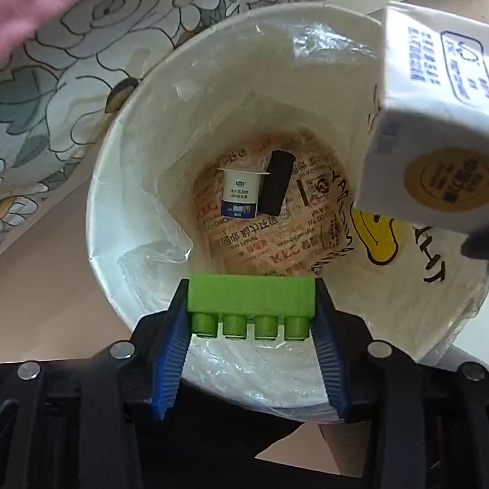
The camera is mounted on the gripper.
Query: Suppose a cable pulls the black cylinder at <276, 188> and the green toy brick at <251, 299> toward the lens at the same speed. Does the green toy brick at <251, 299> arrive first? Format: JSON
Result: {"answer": "yes"}
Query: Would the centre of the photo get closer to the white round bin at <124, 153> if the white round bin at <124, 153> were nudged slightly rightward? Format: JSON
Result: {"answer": "yes"}
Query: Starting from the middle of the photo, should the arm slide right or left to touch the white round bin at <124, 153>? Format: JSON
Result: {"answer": "left"}
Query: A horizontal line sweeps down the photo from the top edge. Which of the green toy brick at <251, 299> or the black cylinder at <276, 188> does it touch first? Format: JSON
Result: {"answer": "the black cylinder"}
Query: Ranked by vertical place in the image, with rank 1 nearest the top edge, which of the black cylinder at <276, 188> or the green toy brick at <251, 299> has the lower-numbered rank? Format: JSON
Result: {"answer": "the black cylinder"}
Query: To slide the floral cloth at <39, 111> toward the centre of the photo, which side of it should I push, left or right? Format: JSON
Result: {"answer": "left"}
